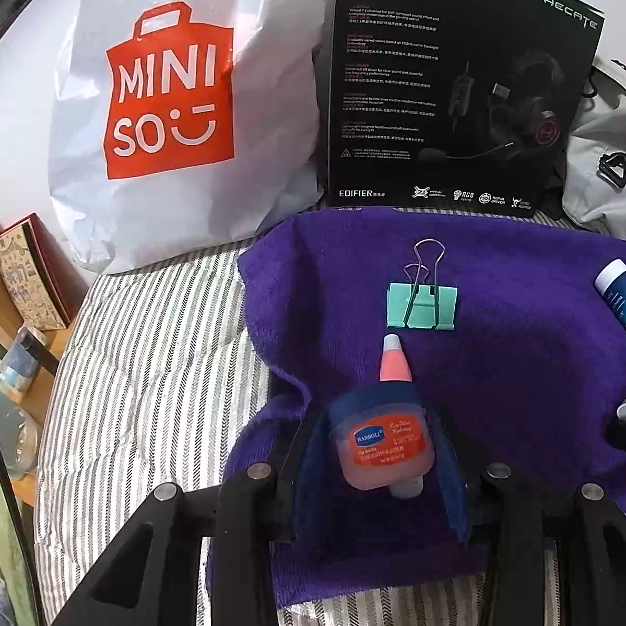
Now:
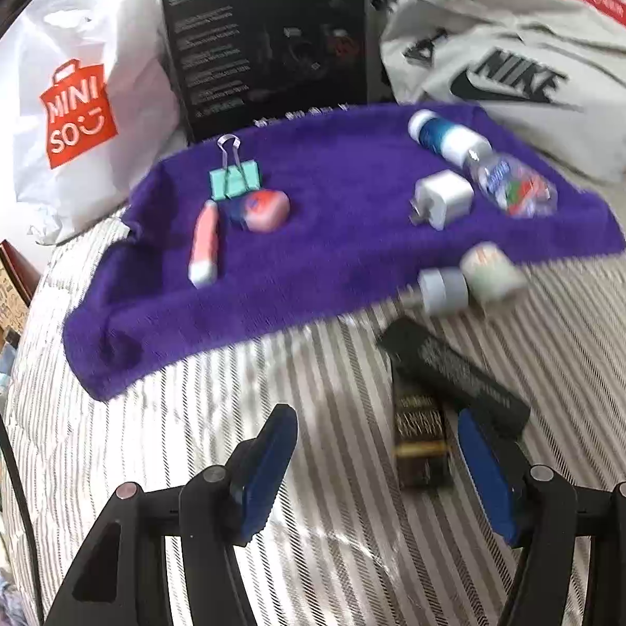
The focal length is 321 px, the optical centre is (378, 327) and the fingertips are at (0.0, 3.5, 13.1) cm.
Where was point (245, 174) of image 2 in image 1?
[439, 303]
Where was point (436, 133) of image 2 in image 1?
out of view
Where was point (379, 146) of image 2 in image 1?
[562, 287]
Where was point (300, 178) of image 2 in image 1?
[489, 316]
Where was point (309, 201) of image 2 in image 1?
[504, 363]
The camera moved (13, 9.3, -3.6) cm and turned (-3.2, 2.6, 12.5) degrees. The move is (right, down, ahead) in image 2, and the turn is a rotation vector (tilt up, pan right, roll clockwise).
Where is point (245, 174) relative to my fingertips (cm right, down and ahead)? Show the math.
Match in image 1: (439, 303)
Lens distortion: too large to triangulate
Depth ≈ 22.6 cm
Right of the camera ≈ -10.9 cm
Down from the camera ≈ -12.6 cm
Offset = (right, down, depth) − fingertips = (-10.9, -12.6, 22.6) − (0.0, 3.5, 13.1) = (-10.9, -16.1, 9.5) cm
Is that point where the fingertips would close? no
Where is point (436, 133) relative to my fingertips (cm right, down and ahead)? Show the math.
Match in image 1: out of view, so can't triangulate
Depth ≈ 23.8 cm
Right of the camera ≈ 5.1 cm
Down from the camera ≈ -16.8 cm
Offset = (right, down, depth) − fingertips = (5.1, -16.8, 23.8) − (0.0, 3.5, 13.1) = (5.1, -20.3, 10.7) cm
Is that point where the fingertips would close? no
